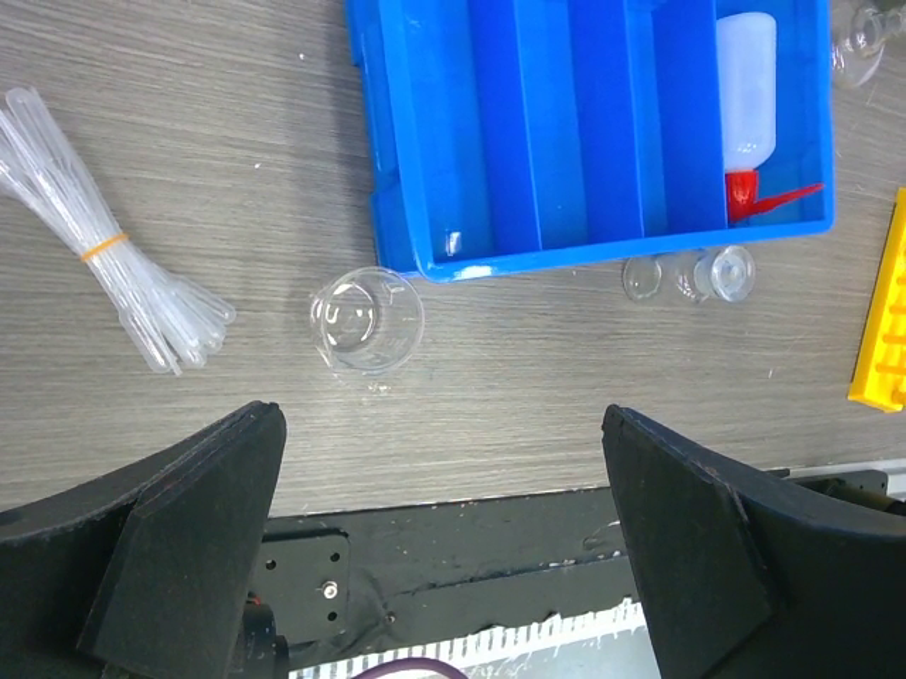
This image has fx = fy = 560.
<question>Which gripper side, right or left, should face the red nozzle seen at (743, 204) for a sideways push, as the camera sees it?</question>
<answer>right</answer>
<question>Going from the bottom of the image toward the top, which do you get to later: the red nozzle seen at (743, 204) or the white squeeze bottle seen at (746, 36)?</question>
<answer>the white squeeze bottle</answer>
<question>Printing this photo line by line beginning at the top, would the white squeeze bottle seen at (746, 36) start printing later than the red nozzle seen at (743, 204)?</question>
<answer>no</answer>
